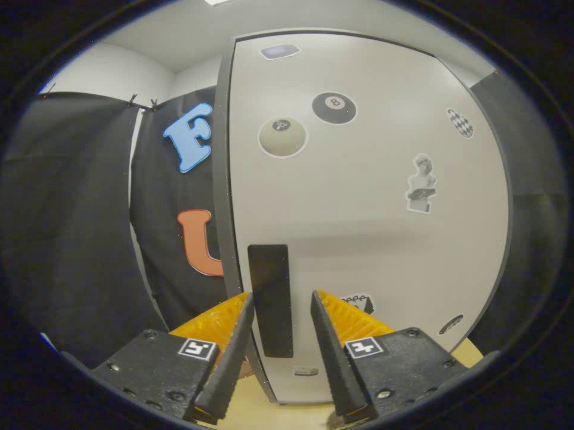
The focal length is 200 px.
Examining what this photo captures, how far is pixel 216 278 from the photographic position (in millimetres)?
683

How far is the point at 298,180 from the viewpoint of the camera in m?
0.183

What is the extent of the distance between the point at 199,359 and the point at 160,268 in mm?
866

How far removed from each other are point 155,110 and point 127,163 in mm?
416

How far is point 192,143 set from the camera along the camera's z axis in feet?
2.391

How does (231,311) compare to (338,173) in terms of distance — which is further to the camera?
(338,173)

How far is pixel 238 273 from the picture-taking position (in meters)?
0.168

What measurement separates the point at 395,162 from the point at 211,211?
658mm

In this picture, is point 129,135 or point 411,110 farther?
point 129,135

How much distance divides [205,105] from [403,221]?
3.187ft

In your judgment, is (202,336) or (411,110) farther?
(411,110)

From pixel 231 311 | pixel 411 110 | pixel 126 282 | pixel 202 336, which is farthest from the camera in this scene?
pixel 126 282

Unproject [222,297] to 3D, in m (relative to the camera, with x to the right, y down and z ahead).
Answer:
(-0.253, 0.373, 0.678)

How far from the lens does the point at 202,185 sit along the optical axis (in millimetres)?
708

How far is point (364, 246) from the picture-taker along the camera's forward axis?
17.9 cm

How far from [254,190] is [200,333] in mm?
138

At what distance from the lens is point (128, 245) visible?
65.5 centimetres

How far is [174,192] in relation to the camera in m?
0.717

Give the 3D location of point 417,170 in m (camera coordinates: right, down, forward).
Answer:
(0.124, -0.050, 0.152)

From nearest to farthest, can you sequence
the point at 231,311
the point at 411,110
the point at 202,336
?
1. the point at 202,336
2. the point at 231,311
3. the point at 411,110

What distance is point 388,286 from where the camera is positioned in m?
0.160

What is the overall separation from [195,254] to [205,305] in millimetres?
260

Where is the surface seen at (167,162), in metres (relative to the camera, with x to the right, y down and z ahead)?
(-0.531, -0.276, 0.732)
